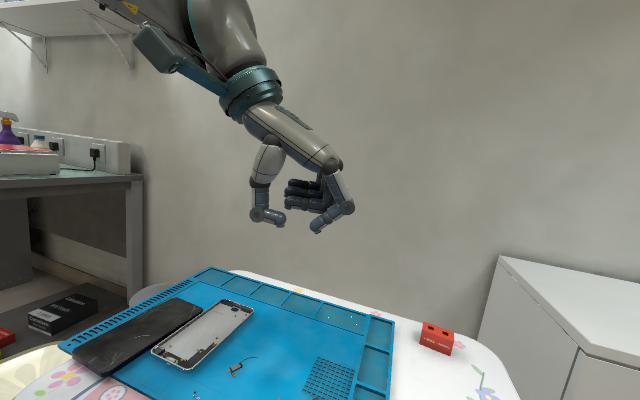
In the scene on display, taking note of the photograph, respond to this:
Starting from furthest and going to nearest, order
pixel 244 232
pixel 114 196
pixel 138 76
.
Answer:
pixel 114 196
pixel 138 76
pixel 244 232

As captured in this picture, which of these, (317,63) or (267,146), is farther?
(317,63)

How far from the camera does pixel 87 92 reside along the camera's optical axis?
4.328ft

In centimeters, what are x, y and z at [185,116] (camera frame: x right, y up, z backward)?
(-60.6, 37.7, -113.5)

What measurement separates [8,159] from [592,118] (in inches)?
71.33

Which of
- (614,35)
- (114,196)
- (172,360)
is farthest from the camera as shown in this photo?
(114,196)

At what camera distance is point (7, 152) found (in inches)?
33.52

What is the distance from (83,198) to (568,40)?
2148 mm

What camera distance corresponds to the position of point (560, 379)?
1.475 feet

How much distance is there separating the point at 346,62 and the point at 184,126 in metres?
0.770

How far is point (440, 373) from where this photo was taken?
39.6 centimetres

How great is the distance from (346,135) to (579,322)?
747mm

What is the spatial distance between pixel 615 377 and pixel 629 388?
2.3 centimetres

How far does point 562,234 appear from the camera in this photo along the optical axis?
2.450 feet

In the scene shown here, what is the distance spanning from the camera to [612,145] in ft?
2.251

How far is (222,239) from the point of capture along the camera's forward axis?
3.793ft

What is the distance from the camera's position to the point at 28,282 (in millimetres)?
1515

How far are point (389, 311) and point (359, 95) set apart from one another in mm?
797

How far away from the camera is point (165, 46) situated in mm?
170

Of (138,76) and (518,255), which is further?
(138,76)

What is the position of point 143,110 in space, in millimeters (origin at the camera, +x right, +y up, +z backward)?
(-849, 430, -1211)

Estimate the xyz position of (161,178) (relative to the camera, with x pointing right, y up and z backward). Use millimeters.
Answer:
(-774, 105, -1229)

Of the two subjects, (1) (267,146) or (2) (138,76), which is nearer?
(1) (267,146)
